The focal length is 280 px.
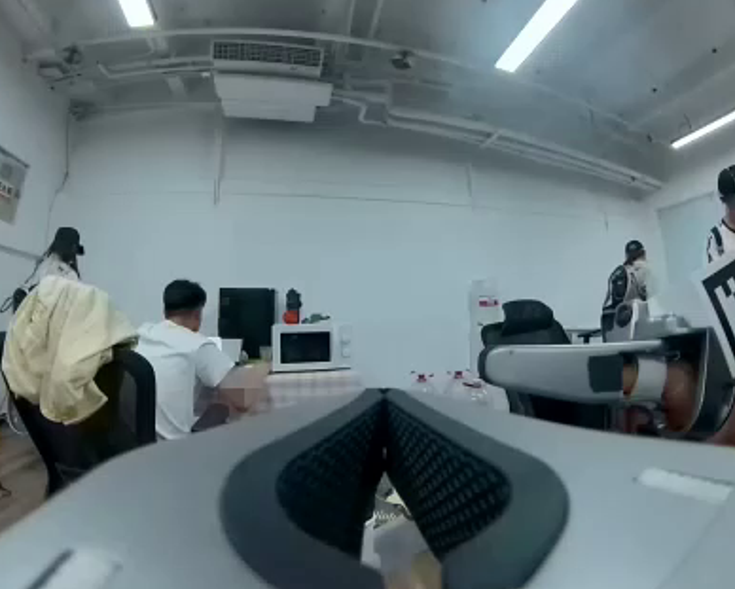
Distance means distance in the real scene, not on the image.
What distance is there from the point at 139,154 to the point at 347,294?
2.524 m

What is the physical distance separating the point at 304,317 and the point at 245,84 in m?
2.046

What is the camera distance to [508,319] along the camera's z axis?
1.367 metres

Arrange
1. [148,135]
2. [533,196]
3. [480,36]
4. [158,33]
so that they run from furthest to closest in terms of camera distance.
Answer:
[533,196], [148,135], [480,36], [158,33]

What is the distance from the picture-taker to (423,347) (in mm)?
2707

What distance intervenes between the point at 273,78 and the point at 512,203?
2876 millimetres

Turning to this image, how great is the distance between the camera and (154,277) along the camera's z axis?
222.6cm

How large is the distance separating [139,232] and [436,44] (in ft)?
11.114

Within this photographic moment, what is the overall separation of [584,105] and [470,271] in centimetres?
229.7

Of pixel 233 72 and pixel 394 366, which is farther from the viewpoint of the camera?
pixel 394 366

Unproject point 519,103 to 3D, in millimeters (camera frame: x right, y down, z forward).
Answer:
(1884, -2299, 2723)

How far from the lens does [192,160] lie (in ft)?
7.602

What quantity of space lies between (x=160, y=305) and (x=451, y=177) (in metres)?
3.179

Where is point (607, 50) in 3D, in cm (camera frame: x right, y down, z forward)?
(268.6, -260.3, 182.4)

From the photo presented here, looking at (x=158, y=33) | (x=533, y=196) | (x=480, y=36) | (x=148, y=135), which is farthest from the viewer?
(x=533, y=196)

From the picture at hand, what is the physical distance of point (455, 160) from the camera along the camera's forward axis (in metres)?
2.920

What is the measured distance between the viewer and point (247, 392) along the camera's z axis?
1154 millimetres

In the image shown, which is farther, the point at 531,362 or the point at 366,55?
the point at 366,55

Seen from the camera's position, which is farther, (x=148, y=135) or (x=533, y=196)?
(x=533, y=196)

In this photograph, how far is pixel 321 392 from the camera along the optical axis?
4.697ft

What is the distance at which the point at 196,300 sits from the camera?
124.1 cm

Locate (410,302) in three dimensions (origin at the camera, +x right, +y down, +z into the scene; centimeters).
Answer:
(40.4, 7.7, 271.1)

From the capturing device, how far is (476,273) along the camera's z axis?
287.7 centimetres
